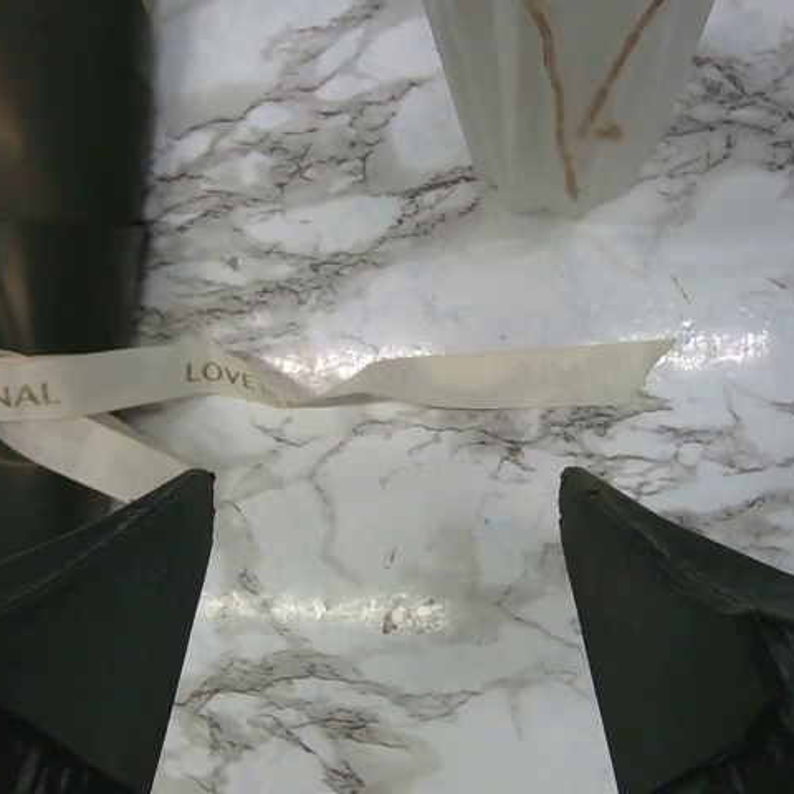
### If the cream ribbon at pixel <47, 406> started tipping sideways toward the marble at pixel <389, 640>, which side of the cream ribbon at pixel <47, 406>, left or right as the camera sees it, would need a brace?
right

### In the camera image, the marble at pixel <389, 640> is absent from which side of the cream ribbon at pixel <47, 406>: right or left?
left

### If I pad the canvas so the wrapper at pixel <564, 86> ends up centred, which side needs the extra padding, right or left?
right

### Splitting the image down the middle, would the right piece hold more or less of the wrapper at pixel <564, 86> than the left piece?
more

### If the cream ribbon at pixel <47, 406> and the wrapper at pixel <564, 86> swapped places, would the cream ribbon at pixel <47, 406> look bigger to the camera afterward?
yes

